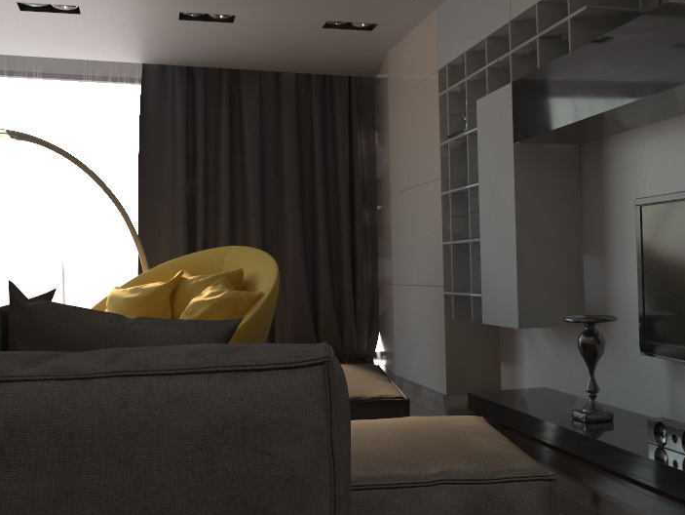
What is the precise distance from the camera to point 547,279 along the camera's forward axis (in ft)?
14.5

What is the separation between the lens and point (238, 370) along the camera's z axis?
1489 mm

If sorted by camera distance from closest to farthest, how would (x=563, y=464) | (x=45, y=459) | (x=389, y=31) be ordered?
1. (x=45, y=459)
2. (x=563, y=464)
3. (x=389, y=31)

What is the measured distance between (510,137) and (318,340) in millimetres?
3670

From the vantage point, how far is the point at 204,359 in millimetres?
1519

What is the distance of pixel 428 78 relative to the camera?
18.7 feet

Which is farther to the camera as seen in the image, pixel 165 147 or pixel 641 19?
pixel 165 147

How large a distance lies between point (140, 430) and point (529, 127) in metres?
3.18

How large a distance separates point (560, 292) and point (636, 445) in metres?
1.28

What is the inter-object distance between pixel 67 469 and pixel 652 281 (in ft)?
9.31

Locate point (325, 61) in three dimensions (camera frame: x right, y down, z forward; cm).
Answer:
(-13, -158, 693)

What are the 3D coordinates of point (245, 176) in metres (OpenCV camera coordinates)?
(-0.82, -0.69, 7.32)

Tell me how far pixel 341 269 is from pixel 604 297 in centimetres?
359

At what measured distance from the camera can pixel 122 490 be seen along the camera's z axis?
1429 millimetres

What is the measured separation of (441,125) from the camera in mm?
5514

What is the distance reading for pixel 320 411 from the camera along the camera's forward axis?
58.5 inches

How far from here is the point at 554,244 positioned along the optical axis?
175 inches

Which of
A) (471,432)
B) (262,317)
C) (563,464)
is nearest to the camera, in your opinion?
(471,432)

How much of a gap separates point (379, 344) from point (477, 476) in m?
5.96

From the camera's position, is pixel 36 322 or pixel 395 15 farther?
pixel 395 15

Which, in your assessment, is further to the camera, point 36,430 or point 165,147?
point 165,147

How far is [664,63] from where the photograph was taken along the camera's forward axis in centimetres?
309

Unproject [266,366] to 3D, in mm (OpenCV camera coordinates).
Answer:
(-130, 187, 1491)
